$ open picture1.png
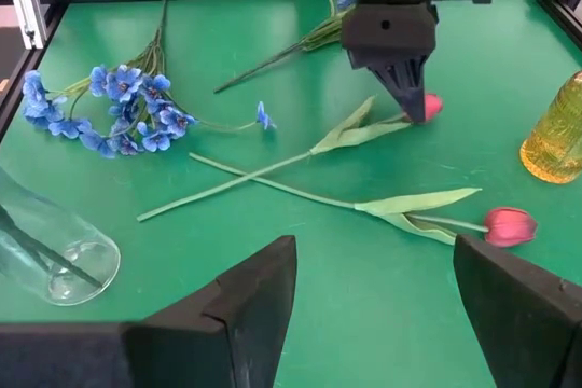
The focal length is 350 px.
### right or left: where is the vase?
left

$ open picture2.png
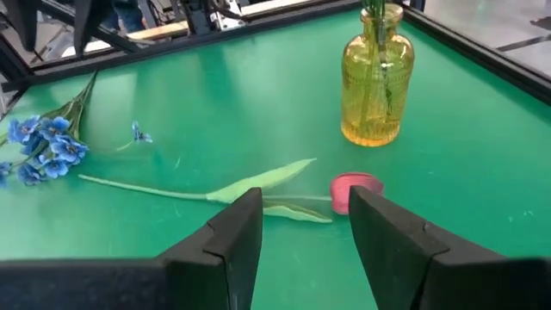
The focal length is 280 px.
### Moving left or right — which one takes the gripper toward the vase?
right

